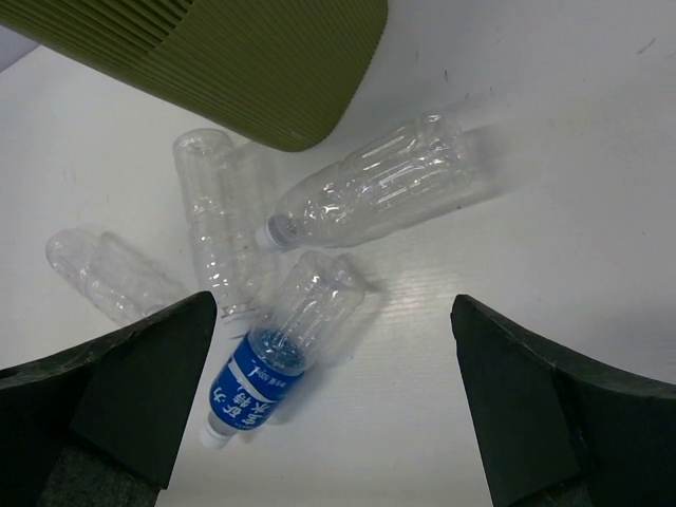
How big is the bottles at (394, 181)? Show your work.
Physical size ≈ 20.6 cm
Opposite edges: (267, 249), (466, 143)
Apparent size = sqrt((466 - 267)^2 + (249 - 143)^2) = 225 px
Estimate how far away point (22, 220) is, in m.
0.63
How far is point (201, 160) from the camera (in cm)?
41.3
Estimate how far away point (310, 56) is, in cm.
32.5
